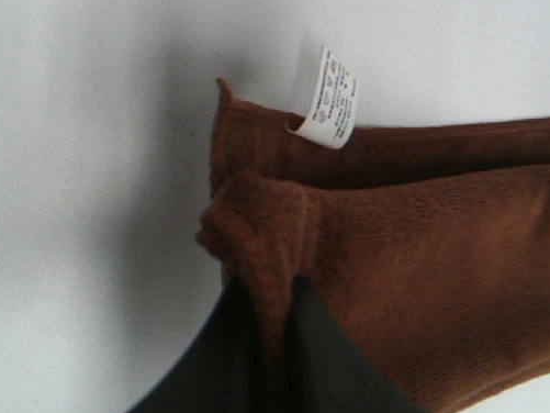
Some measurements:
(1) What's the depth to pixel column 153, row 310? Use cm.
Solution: 21.4
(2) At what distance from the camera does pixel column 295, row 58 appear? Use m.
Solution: 0.213
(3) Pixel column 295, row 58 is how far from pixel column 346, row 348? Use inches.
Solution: 5.9
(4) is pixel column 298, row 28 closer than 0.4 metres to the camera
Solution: yes
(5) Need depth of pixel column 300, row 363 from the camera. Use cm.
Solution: 8.5
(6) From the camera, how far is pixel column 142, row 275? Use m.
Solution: 0.211
